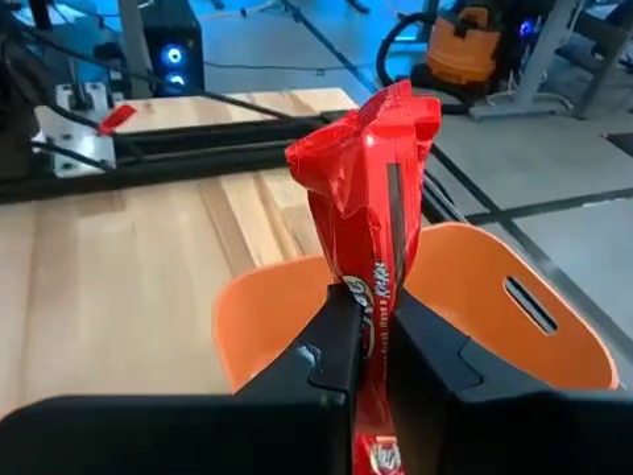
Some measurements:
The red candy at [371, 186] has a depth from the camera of 0.09 m.
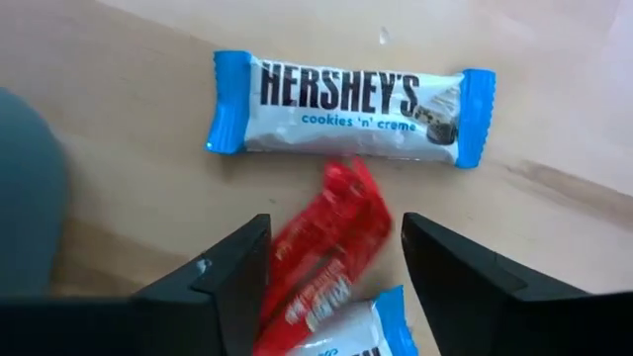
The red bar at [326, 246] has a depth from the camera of 0.11 m.
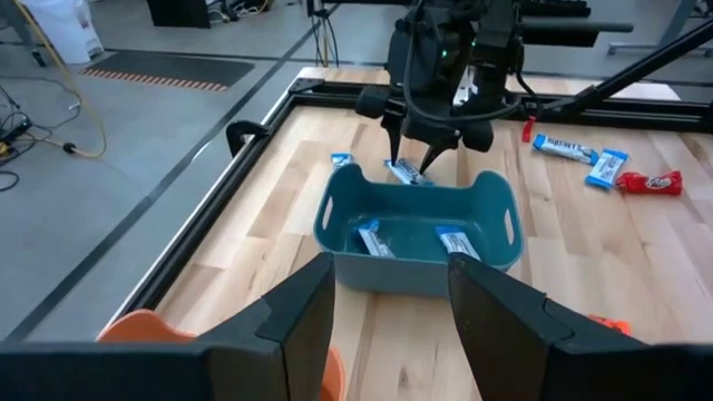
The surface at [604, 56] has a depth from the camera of 2.77 m.
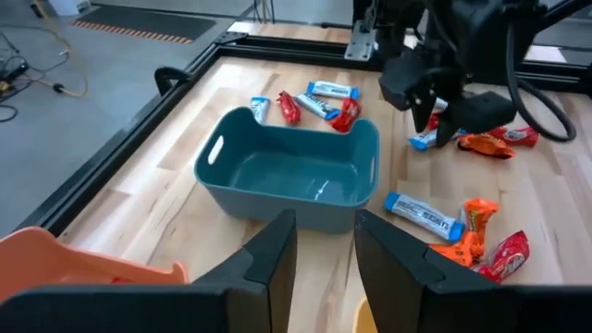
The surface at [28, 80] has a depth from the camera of 2.29 m.
